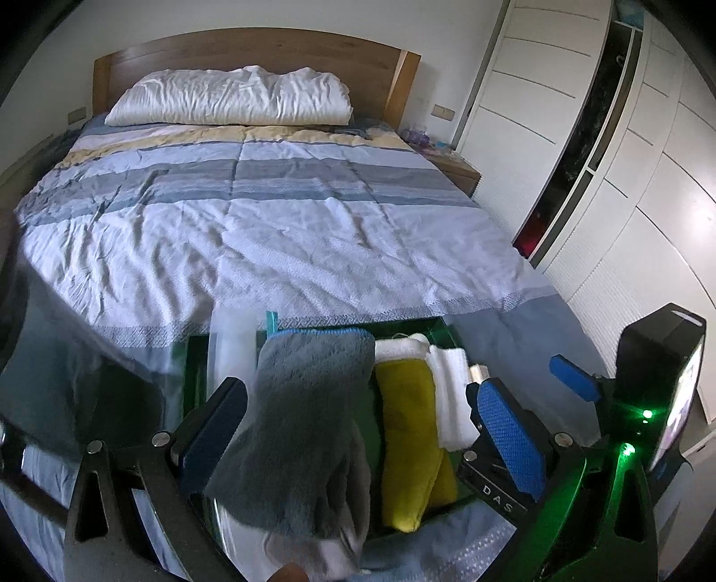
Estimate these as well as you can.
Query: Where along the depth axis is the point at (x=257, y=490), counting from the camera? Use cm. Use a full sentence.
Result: From where the picture was taken, the point at (x=257, y=490) is about 12.6cm away.
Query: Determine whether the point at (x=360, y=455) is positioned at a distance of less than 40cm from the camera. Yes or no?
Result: Yes
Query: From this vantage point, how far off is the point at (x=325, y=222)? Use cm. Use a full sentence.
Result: The distance from the camera to the point at (x=325, y=222) is 49.0cm.
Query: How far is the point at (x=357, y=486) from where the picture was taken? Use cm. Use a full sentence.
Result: The image puts the point at (x=357, y=486) at a depth of 17.9cm.
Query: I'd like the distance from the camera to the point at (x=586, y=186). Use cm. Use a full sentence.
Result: In this image, the depth of the point at (x=586, y=186) is roughly 94.4cm.
